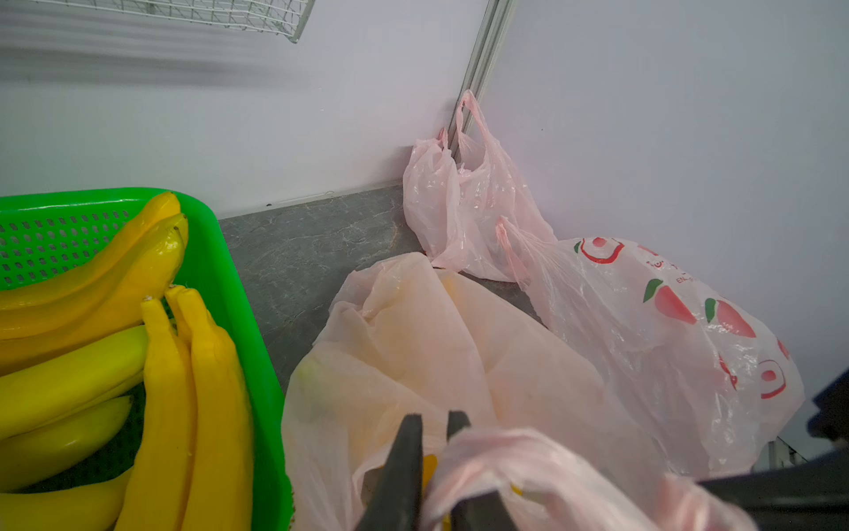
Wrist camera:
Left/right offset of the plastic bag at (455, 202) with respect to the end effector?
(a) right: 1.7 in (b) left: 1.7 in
a
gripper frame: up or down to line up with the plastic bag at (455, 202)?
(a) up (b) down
b
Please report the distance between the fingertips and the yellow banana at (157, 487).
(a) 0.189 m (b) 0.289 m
a
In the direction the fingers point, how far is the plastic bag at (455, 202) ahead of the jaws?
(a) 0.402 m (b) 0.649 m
a
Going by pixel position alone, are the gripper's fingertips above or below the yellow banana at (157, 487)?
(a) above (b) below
a
